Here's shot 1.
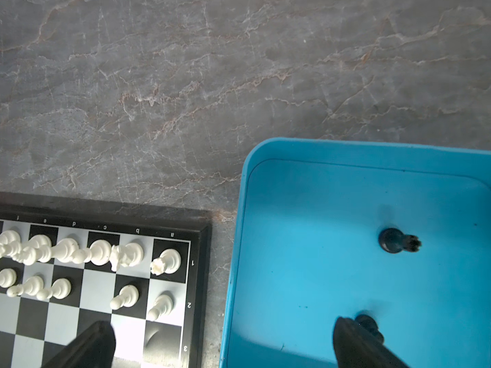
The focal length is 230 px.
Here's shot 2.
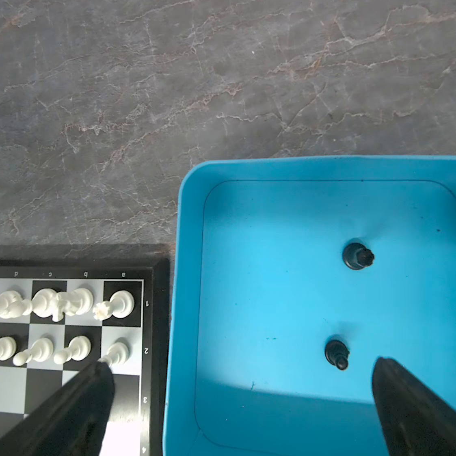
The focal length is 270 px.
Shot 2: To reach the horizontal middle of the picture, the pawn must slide right.
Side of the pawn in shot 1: left.
